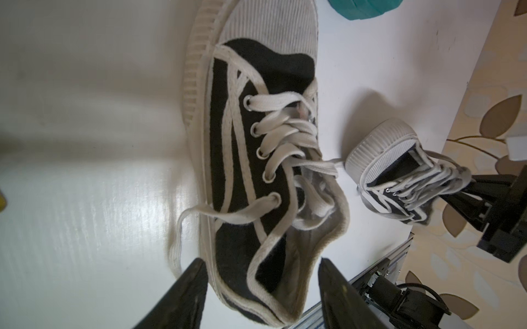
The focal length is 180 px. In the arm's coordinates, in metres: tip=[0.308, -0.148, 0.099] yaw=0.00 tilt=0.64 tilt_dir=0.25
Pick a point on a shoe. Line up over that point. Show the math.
Shoe: pixel (398, 176)
Where the gripper would land: (250, 253)
Offset right in the picture ≈ 0.242 m
Offset up in the picture ≈ -0.016 m, ignoring height (the point only appears above the landing spot because of the viewpoint)
Picture right, in the arm's axes = (cos(yaw), sin(yaw)) = (cos(0.00), sin(0.00)) = (1.000, 0.000)
Picture up, in the arm's axes = (-sin(yaw), cos(yaw)) = (0.000, 1.000)
Move = offset right × picture right + offset up × picture up = 0.242 × (1.000, 0.000) + (-0.016) × (0.000, 1.000) = (0.242, -0.016) m
Target = tip + move = (0.308, -0.148) + (0.242, -0.016) = (0.550, -0.164) m
Length of the move = √(0.242² + (-0.016)²) = 0.243 m
Already lined up (within 0.02 m)? 0.243 ≥ 0.02, so no
